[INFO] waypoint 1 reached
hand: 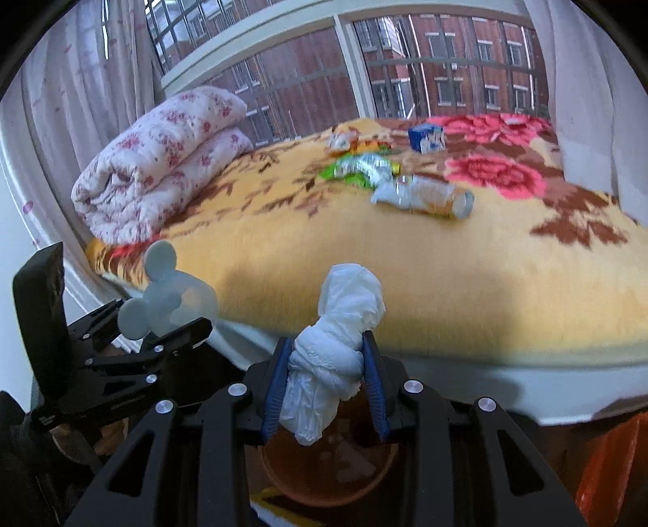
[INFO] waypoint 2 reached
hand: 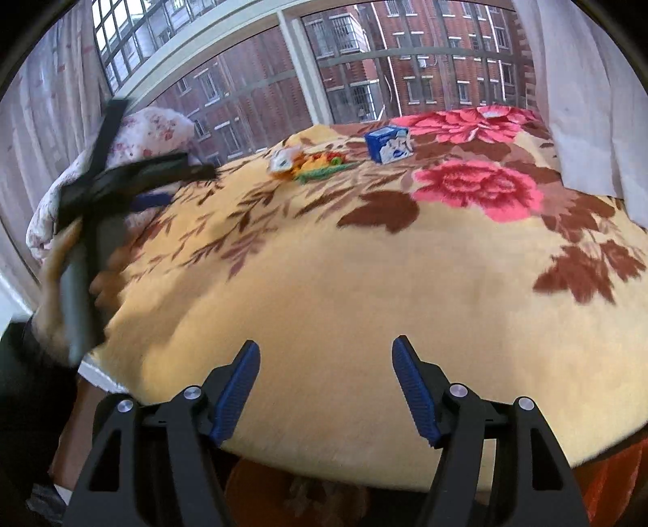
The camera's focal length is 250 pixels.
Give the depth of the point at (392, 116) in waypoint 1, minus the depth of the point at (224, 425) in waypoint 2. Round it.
61 cm.
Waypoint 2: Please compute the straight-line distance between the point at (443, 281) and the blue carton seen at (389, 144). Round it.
Roughly 31 cm.
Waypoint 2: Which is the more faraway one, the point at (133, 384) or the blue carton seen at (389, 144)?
The blue carton seen at (389, 144).
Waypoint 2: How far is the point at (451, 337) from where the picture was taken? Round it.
Roughly 14 cm.
